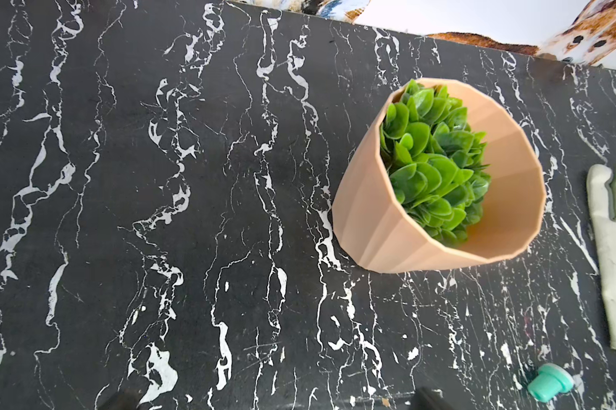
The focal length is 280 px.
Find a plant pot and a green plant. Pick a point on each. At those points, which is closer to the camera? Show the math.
Plant pot: at (379, 235), depth: about 21.0 cm
Green plant: at (432, 151), depth: about 18.6 cm
Compare the depths: 18.6 < 21.0
Answer: green plant
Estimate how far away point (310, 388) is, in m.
0.25
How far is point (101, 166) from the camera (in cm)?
26.7
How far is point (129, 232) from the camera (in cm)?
25.6
